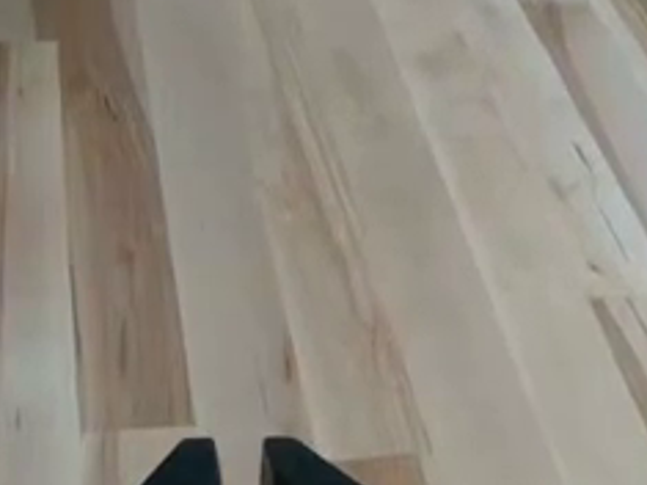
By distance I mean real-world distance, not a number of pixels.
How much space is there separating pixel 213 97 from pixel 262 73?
0.04 metres

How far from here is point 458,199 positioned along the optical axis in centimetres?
43.9

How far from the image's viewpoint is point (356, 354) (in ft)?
1.20

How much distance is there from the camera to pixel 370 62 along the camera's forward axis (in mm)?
496

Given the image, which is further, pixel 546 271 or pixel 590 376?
pixel 546 271

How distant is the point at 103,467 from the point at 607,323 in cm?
22.5

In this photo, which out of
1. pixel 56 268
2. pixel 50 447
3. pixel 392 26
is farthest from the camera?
pixel 392 26

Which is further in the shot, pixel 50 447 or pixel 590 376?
pixel 590 376

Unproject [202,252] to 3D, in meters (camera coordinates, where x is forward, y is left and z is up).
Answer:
(0.386, 0.053, -0.004)

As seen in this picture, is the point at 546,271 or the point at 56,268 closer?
the point at 56,268

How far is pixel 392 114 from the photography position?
1.547ft

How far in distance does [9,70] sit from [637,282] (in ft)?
1.03

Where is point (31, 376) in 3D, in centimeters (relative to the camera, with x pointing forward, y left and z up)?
(32.7, 11.2, -5.1)

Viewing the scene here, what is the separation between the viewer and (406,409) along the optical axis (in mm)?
354

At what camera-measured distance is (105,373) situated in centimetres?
33.5

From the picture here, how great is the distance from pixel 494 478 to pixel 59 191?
0.719 feet

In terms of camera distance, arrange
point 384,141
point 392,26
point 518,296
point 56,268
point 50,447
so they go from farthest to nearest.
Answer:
point 392,26
point 384,141
point 518,296
point 56,268
point 50,447

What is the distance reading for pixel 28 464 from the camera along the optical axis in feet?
0.99

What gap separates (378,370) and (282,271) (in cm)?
6.1

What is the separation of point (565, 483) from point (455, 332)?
7.4cm

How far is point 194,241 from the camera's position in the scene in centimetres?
38.9

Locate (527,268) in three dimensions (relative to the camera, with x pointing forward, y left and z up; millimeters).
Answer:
(417, -88, -13)

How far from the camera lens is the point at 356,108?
0.47 meters
